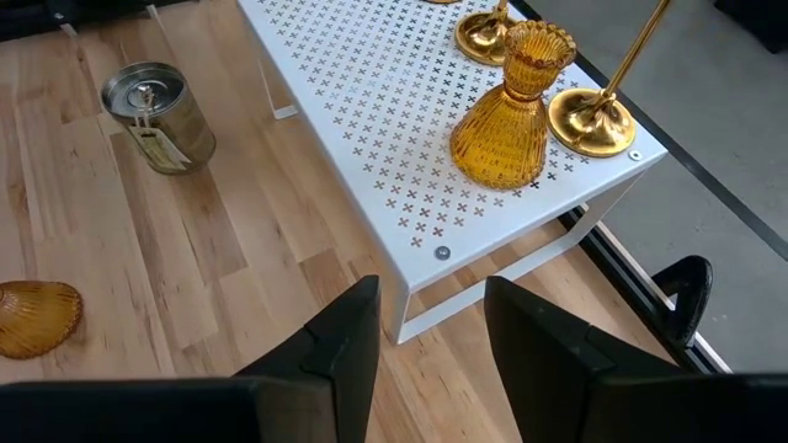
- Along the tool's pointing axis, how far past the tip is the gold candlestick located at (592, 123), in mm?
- 205 mm.
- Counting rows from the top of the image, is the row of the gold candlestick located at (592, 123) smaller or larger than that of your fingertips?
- Smaller.
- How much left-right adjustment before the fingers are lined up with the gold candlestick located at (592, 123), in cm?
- Right 12.8 cm.
